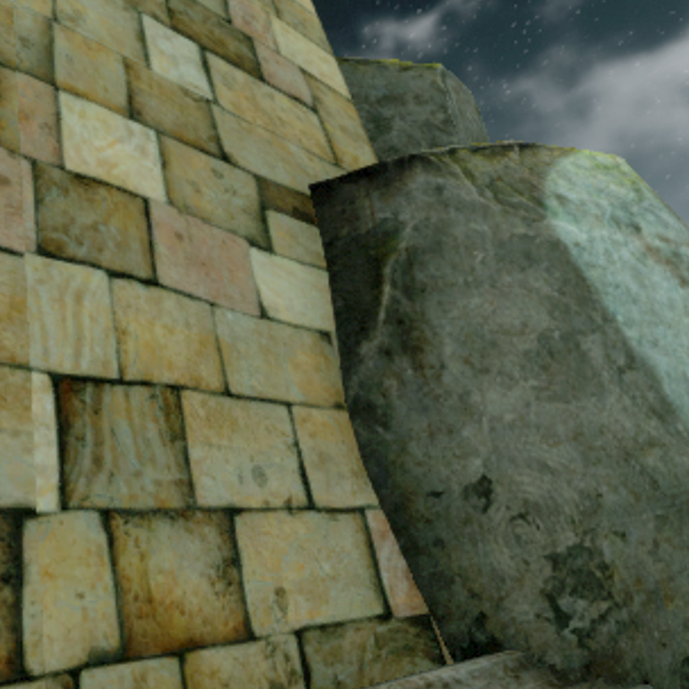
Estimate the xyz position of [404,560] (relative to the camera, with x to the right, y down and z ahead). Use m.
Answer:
(0.19, 0.67, 2.33)

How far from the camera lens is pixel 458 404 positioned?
2.57 meters

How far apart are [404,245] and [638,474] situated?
1184 millimetres

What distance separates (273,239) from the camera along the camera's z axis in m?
2.64

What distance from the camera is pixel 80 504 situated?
1589 millimetres

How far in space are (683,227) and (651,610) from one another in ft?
5.64

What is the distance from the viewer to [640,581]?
252 cm

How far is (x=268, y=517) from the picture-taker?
6.51 feet

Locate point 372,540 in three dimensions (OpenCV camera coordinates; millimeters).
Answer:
(86, 589, 2262)

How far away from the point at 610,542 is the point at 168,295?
66.7 inches

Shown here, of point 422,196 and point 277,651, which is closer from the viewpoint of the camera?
point 277,651

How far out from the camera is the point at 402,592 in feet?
7.39

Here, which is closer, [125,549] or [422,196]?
[125,549]

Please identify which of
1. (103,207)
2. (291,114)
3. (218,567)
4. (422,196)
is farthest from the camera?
(291,114)

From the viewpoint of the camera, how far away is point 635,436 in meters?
2.71

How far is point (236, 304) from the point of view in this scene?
90.9 inches

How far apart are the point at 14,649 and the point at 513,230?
89.7 inches

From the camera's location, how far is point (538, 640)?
2362mm

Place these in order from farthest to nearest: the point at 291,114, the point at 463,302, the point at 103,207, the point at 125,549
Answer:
the point at 291,114, the point at 463,302, the point at 103,207, the point at 125,549

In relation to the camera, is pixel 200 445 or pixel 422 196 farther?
pixel 422 196

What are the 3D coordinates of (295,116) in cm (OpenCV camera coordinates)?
(-22, -106, 327)

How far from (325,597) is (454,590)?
53 centimetres

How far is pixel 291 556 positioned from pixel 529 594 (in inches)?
34.6
